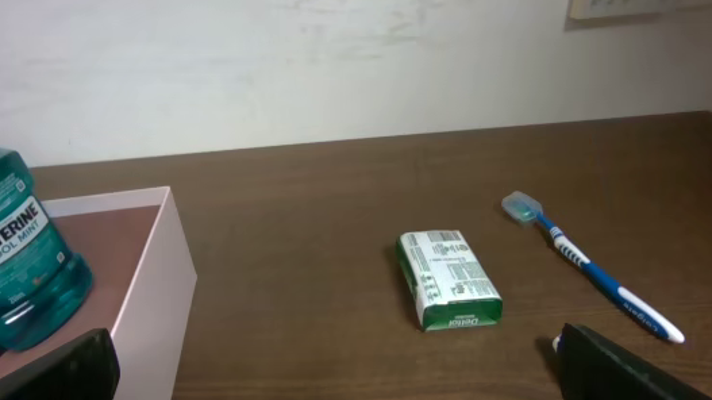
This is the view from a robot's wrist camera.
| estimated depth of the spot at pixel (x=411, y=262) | 344 mm |
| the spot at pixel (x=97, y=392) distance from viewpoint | 85 mm |
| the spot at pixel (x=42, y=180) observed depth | 562 mm |
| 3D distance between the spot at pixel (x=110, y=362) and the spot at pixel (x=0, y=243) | 237 mm |
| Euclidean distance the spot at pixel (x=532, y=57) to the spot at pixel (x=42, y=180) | 684 mm |
